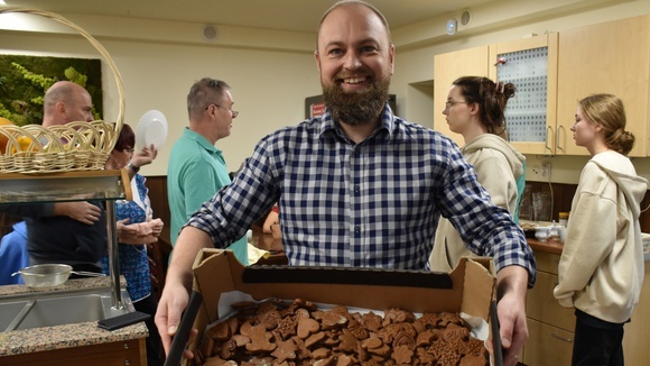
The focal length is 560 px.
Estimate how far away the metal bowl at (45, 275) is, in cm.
209.2
